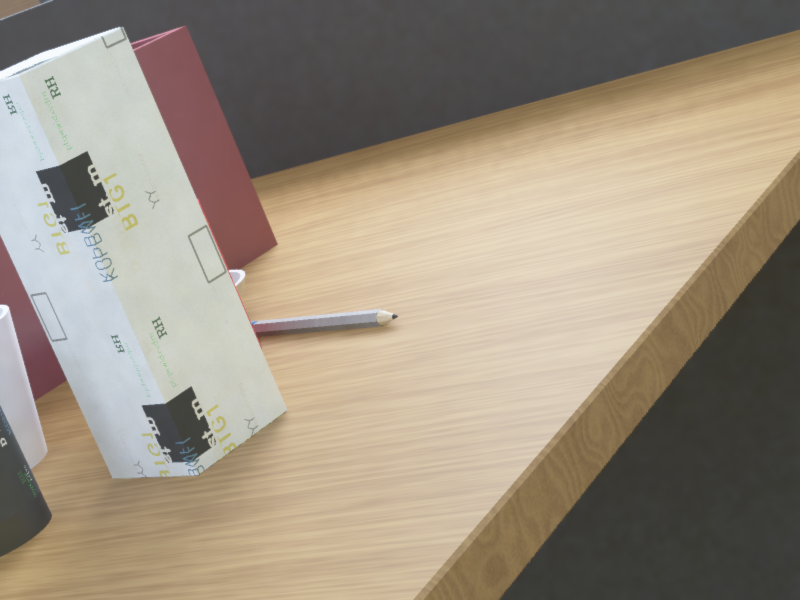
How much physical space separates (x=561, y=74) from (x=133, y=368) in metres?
0.657

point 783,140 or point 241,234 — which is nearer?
point 783,140

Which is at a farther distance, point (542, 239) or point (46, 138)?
point (542, 239)

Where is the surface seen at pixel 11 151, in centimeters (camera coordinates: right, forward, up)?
(-18.2, 83.9, 7.0)

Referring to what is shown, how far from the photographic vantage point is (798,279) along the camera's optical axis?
1.398 m

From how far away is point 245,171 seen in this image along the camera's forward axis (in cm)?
128.5

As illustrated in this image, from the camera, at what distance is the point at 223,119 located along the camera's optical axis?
1.275m

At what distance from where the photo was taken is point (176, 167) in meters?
0.870

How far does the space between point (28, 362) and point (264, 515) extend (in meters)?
0.401

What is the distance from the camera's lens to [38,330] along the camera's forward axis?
114.1 centimetres

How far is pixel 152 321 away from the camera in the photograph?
2.791 ft

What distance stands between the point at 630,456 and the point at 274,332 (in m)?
0.574

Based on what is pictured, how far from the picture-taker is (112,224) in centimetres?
83.9

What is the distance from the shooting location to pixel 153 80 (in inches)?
48.48

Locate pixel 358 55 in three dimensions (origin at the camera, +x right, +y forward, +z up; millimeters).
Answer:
(-35, 1506, 206)

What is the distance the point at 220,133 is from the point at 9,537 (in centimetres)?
47.5

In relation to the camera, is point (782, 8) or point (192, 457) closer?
point (192, 457)
